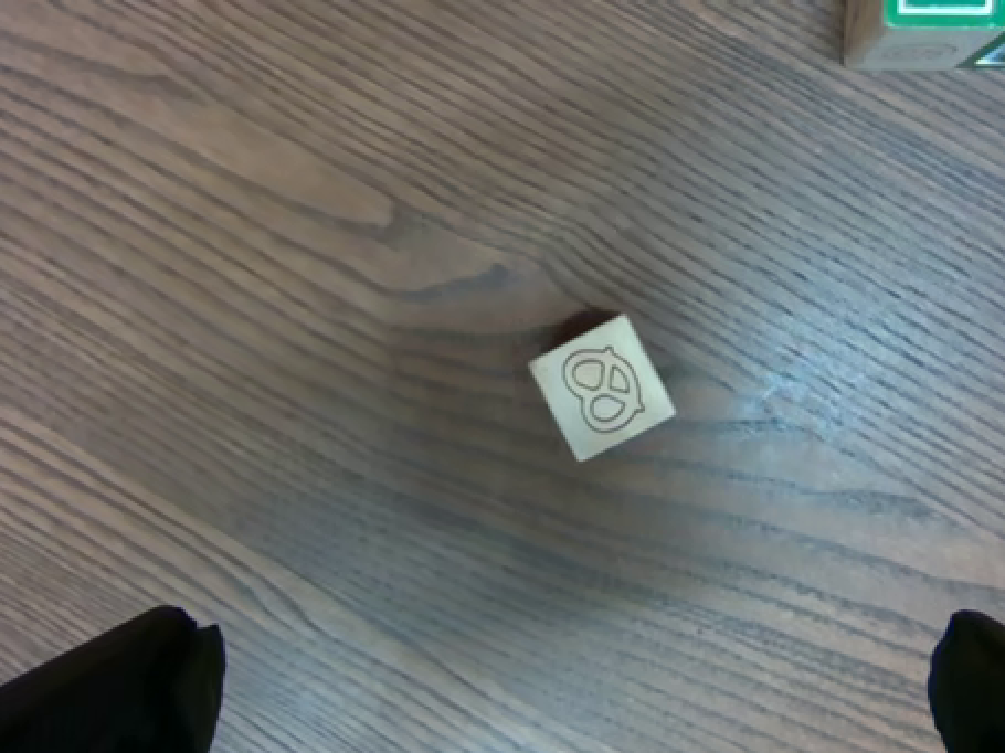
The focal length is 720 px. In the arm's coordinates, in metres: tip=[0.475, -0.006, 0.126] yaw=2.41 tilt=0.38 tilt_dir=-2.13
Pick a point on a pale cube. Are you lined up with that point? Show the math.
Pale cube: pixel (604, 391)
Spot straight below the gripper: (576, 472)
Gap right in the picture ≈ 0.008 m
Gap up in the picture ≈ 0.027 m
Picture right, in the arm's axes = (cos(yaw), sin(yaw)) = (cos(2.41), sin(2.41)) = (-0.744, 0.668)
Picture up, in the arm's axes = (-sin(yaw), cos(yaw)) = (-0.668, -0.744)
Move = gap right × picture right + gap up × picture up = 0.008 × (-0.744, 0.668) + 0.027 × (-0.668, -0.744) = (-0.024, -0.015) m
New position = tip + move = (0.475, -0.006) + (-0.024, -0.015) = (0.451, -0.021) m
Length of the move = √((-0.024)² + (-0.015)²) = 0.028 m
Lined up (within 0.02 m)? 0.028 ≥ 0.02, so no
